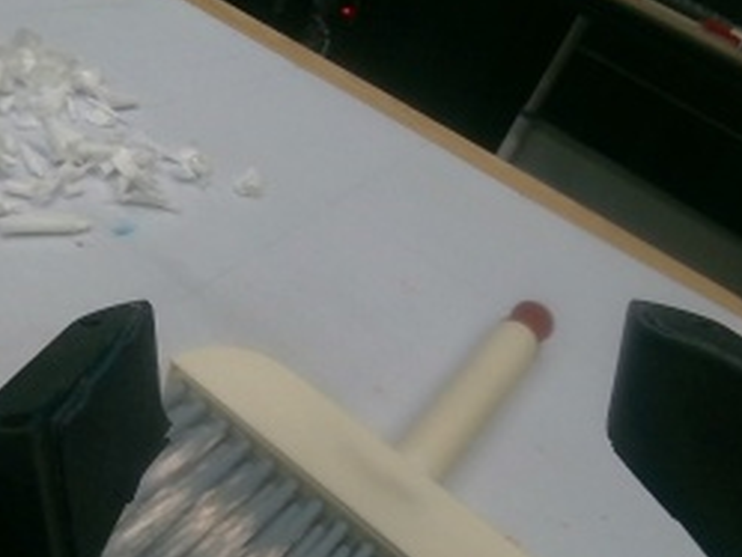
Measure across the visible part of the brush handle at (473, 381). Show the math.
Physical span ≈ 2.2 cm
Opposite edges: (459, 370), (499, 401)
Apparent span = √((499 − 459)² + (401 − 370)²) = 51 px
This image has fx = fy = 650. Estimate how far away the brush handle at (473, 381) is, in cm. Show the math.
Depth = focal length × physical span ÷ apparent span = 650 × 2.2 ÷ 51 = 28.0 cm
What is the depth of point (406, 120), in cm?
54.0
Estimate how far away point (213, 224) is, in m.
0.309
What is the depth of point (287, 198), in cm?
35.0
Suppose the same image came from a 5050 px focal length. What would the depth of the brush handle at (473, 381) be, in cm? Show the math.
Depth = focal length × physical span ÷ apparent span = 5050 × 2.2 ÷ 51 = 217.8 cm
